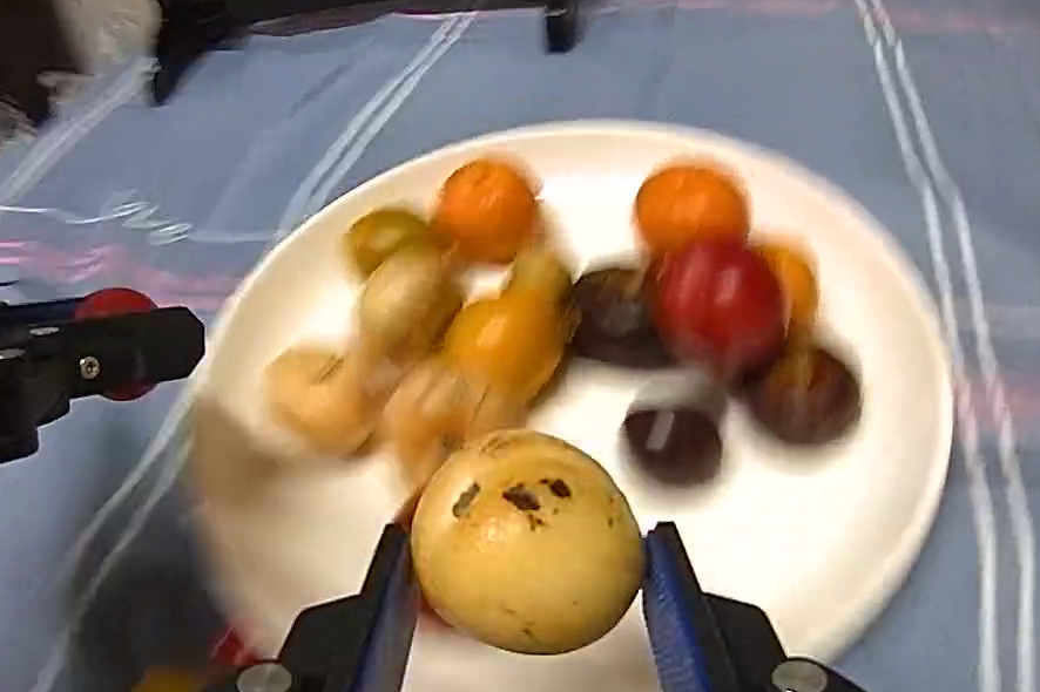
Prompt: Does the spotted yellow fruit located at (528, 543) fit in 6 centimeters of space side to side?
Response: Yes.

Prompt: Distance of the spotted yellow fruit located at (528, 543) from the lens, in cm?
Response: Depth: 10.4 centimeters.

